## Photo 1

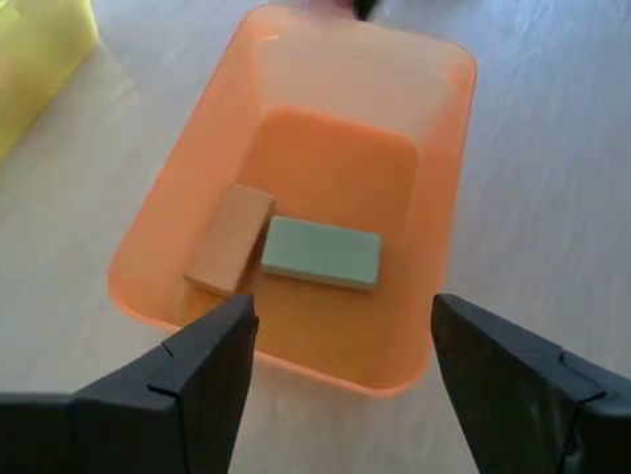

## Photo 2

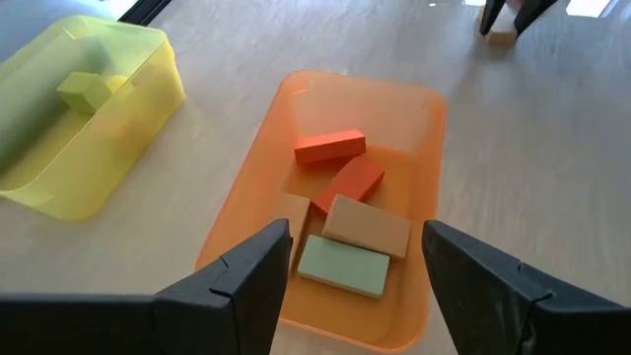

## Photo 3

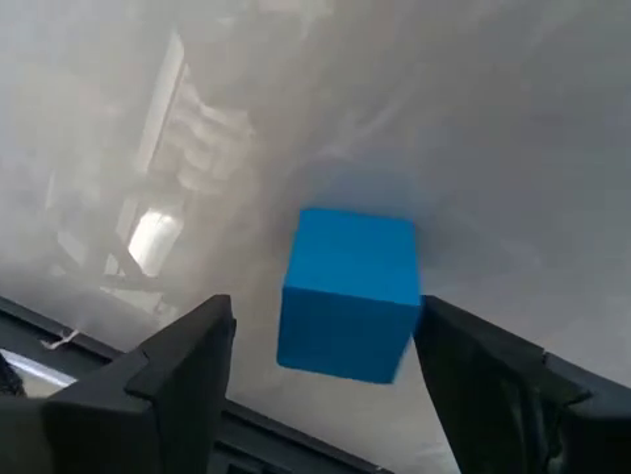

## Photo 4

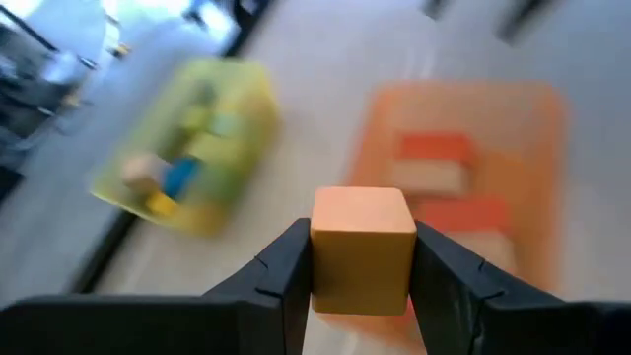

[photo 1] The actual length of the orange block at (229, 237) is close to 0.060 m.
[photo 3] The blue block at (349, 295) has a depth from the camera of 0.087 m.
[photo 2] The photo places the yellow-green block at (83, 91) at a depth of 0.307 m.
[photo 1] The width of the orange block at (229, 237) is 0.026 m.
